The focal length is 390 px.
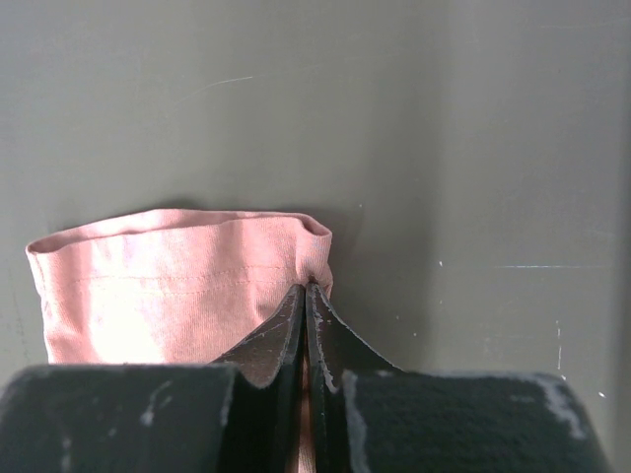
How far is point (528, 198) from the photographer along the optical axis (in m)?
0.122

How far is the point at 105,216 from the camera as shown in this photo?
0.176m

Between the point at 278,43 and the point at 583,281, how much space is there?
130mm

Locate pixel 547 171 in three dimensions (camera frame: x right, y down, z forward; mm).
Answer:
(72, -21, 119)

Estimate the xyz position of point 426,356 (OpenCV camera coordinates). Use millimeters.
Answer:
(41, 43, 142)

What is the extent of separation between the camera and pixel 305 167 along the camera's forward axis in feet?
0.467

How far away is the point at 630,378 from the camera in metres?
0.123

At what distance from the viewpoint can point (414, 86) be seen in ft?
0.413

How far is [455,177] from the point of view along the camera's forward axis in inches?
5.02

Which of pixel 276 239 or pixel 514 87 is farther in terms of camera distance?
pixel 276 239

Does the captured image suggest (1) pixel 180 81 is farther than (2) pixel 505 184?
Yes

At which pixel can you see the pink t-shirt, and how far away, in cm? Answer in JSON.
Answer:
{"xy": [177, 287], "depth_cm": 16.5}

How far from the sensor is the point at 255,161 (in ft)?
0.485

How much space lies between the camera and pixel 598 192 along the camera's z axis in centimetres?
11.6

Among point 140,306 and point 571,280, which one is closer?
point 571,280

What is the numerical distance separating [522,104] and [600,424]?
108mm

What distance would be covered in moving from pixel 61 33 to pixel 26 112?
42mm

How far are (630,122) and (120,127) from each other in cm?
18.3
